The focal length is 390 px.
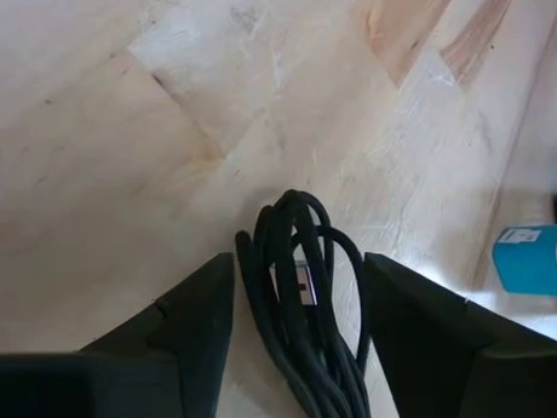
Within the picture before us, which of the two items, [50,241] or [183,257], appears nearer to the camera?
[50,241]

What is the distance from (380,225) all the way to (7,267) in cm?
13.4

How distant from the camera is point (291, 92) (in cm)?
14.7

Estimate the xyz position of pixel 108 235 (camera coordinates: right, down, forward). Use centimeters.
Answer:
(-4.5, 0.7, 10.3)

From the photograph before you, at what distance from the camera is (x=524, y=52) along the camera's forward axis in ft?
0.928

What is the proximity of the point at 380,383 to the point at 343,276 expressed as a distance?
0.047 metres

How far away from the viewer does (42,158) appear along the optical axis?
0.095 metres

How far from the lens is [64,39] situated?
0.330ft

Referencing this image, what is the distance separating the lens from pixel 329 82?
160mm

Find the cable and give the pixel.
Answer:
(299, 292)

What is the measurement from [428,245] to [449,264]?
20 mm

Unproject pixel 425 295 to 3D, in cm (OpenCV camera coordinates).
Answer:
(3.0, 1.7, 8.0)

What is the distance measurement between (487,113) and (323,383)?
201 millimetres

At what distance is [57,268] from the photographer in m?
0.095

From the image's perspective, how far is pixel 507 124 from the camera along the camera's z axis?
254mm

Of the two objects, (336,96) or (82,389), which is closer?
(82,389)

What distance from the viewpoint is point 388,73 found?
0.183 m

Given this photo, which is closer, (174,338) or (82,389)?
(82,389)
